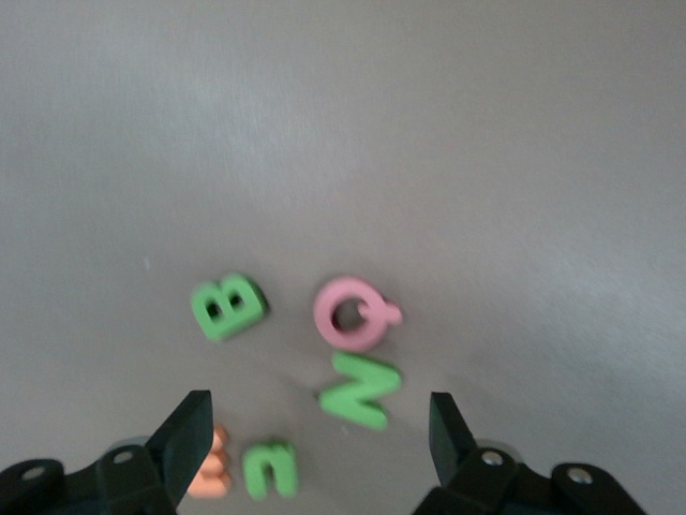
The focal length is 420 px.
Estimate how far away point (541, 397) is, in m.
0.195
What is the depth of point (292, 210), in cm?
19.7
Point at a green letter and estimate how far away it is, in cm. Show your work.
Position in the image: (348, 401)
Endpoints: (350, 420), (370, 360)
Apparent span = √((370 - 350)² + (420 - 360)²) = 63 px
Physical span ≈ 3.1 cm
Depth = focal length · physical span / apparent span = 420 · 3.1 / 63 = 20.7 cm
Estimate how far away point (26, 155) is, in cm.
20.4
